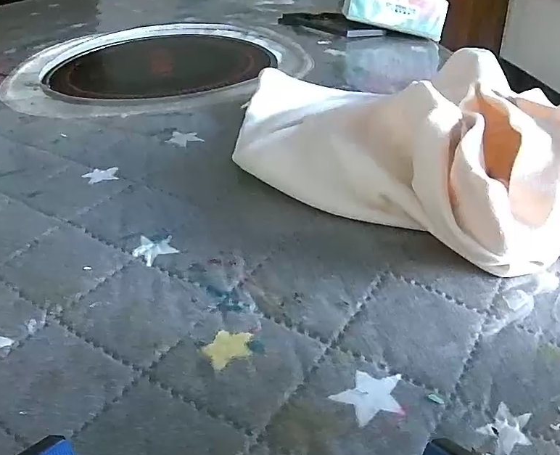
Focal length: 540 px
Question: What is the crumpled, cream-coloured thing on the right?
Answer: a piece of fabric, perhaps a garment

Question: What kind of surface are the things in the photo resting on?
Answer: a grey quilted cover with stars

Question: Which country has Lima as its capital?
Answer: Peru

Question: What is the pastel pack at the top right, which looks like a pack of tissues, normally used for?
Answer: wiping hands, faces or noses

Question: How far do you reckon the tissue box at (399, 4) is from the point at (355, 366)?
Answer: 21.0 inches.

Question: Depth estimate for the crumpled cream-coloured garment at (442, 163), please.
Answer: 9.8 inches.

